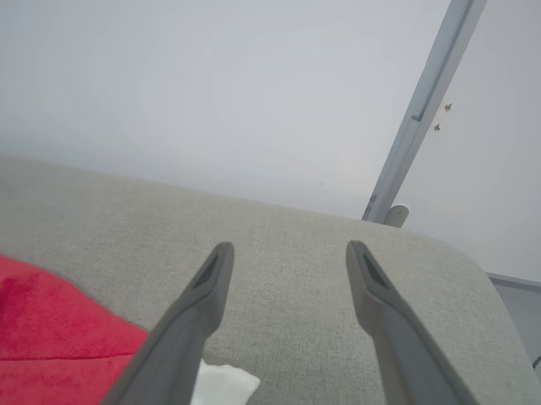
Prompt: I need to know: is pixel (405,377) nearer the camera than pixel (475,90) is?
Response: yes

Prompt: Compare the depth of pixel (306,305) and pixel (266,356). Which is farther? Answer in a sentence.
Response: Comparing pixel (306,305) with pixel (266,356), the object at greater depth is pixel (306,305).

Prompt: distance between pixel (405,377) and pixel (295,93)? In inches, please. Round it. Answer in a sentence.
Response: The estimated distance from pixel (295,93) to pixel (405,377) is 17 inches.

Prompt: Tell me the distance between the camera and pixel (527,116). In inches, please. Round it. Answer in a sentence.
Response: Judging by eye, pixel (527,116) is 18 inches from the camera.

